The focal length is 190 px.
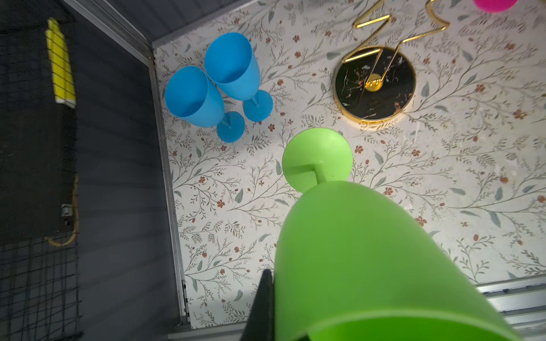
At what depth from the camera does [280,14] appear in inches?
19.01

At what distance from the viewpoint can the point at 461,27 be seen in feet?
1.27

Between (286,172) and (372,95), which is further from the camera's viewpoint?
(372,95)

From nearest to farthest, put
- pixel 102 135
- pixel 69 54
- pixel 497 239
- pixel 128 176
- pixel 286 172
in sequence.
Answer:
pixel 286 172 < pixel 69 54 < pixel 497 239 < pixel 102 135 < pixel 128 176

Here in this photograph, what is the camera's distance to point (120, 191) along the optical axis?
16.58 inches

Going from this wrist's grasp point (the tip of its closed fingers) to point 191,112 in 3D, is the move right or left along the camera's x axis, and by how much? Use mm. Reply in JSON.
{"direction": "left", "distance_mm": 152}

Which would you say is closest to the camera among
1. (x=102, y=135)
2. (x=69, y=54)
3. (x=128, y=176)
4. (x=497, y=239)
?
(x=69, y=54)

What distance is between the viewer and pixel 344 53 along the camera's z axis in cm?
43.4

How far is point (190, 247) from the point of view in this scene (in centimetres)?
45.9

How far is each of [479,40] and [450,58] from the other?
0.06m

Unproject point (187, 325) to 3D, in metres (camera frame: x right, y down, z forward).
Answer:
(-0.203, 0.340, 0.450)

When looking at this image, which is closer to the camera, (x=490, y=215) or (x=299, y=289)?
(x=299, y=289)

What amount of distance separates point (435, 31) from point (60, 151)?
2.063 feet

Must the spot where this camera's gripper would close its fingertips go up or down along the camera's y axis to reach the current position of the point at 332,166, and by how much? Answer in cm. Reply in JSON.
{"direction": "up", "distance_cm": 5.5}

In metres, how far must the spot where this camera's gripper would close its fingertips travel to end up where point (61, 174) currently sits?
0.26

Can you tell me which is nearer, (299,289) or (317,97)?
(299,289)

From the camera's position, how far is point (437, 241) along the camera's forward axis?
35.2 cm

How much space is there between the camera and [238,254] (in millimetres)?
431

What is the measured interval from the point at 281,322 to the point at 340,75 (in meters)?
0.44

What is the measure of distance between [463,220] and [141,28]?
34.81 inches

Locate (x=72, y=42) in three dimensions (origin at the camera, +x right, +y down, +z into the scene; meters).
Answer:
(-0.267, -0.160, 0.254)

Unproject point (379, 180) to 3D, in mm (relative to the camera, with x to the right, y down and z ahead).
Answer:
(214, 18, 386)

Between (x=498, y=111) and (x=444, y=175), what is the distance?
0.15 meters

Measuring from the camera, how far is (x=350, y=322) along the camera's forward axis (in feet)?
0.33

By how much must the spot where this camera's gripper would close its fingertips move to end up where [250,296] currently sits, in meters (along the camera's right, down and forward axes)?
(-0.049, 0.204, 0.320)

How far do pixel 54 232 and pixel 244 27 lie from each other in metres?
0.53

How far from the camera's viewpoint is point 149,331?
40.5 cm
